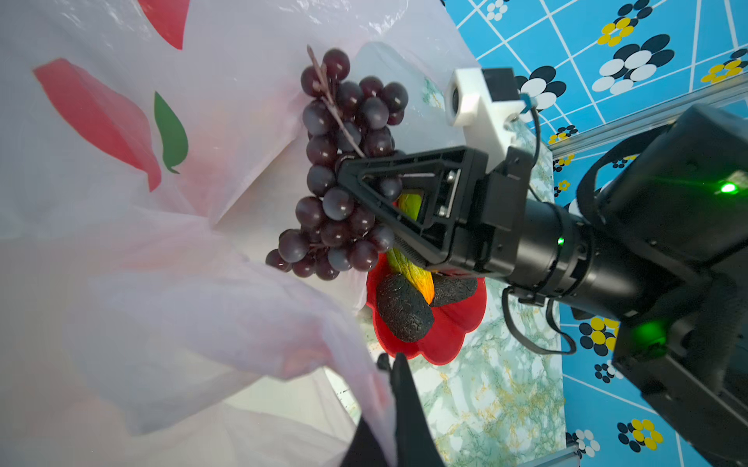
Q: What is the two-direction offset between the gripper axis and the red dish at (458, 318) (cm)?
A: The gripper should go 10.6 cm right and 21.5 cm down.
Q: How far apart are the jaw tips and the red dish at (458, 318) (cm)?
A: About 32.8 cm straight-line.
